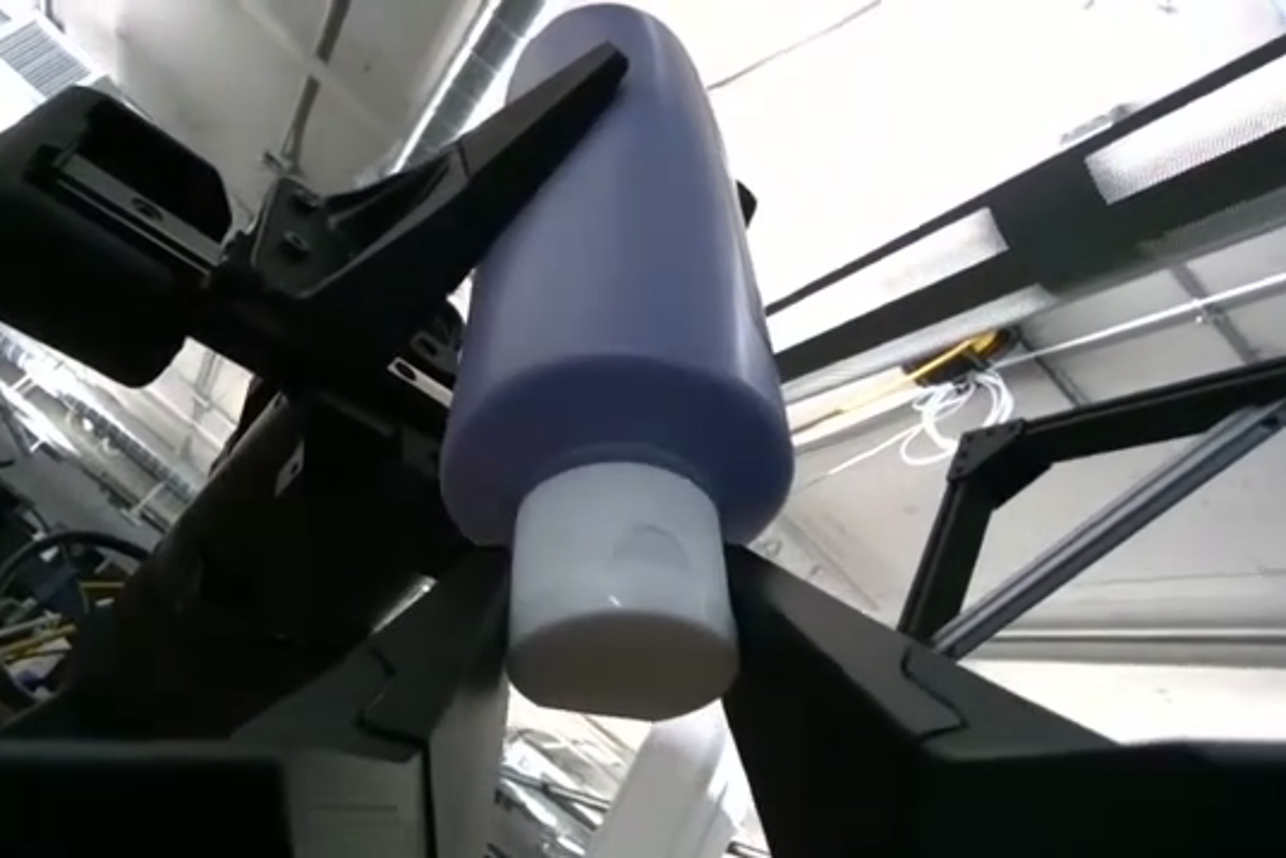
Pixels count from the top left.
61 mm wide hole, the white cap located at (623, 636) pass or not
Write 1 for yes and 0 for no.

1

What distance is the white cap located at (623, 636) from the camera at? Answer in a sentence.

The depth of the white cap located at (623, 636) is 85 mm.

